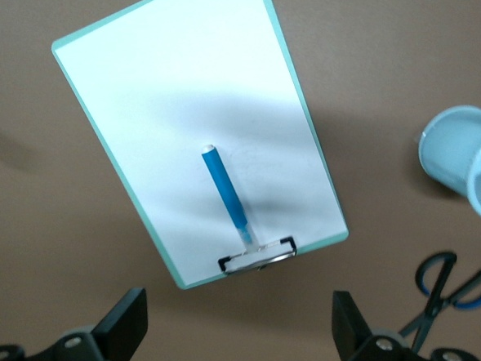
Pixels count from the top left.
Does a rightward nudge carry the scissors toward the centre or away from the centre of the image?
away from the centre
Suppose the image is mirrored so that its top and bottom trade places. Is the scissors then on the right or left side?
right
